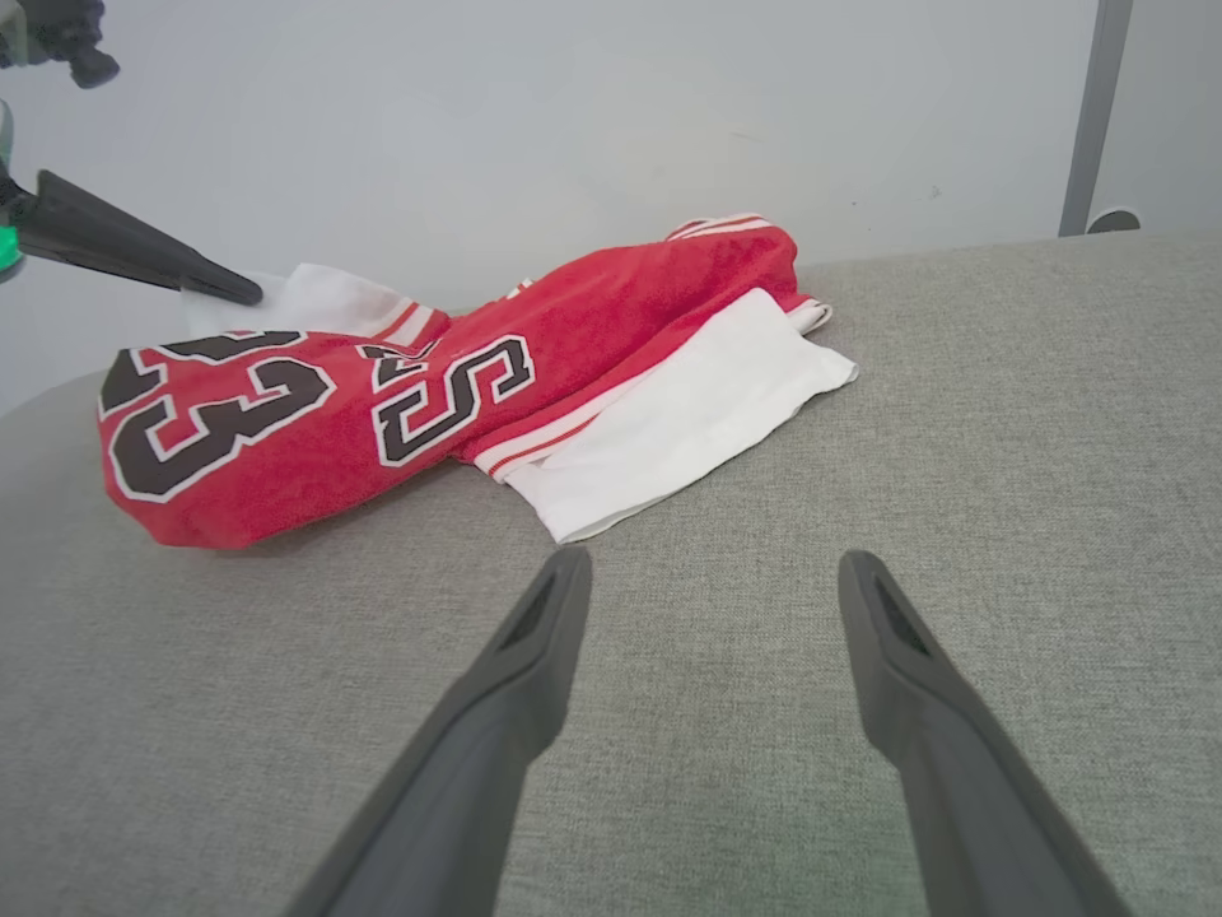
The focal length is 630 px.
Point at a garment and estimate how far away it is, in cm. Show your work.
Position in the image: (269, 422)
Edges: (104, 443), (839, 355)
Apparent size = sqrt((839 - 104)^2 + (443 - 355)^2) = 740 px
True size: about 29.0 cm
Distance = focal length * true size / apparent size = 630 * 29.0 / 740 = 24.7 cm
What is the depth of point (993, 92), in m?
0.464
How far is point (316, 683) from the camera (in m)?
0.207
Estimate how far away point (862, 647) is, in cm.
9.1
